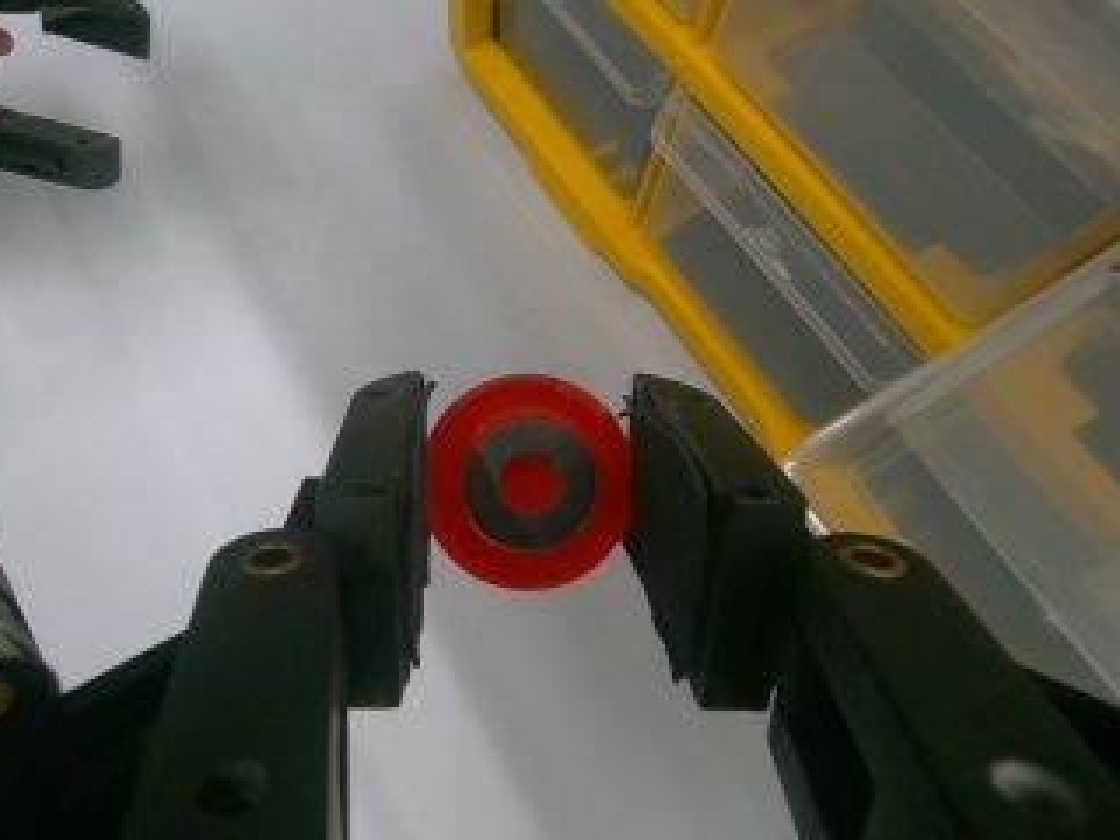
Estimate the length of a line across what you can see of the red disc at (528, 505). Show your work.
Actual size ≈ 2.9 cm
Edges: (528, 376), (528, 589)
Size in pixels = 589 - 376 = 213 px
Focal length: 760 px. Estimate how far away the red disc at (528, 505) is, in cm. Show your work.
Distance = focal length × actual size / size in pixels = 760 × 2.9 / 213 = 10.3 cm
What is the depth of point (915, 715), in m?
0.05
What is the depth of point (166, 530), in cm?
30.3
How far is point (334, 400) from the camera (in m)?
0.32
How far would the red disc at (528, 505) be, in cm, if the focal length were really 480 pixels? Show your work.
Distance = focal length × actual size / size in pixels = 480 × 2.9 / 213 = 6.5 cm
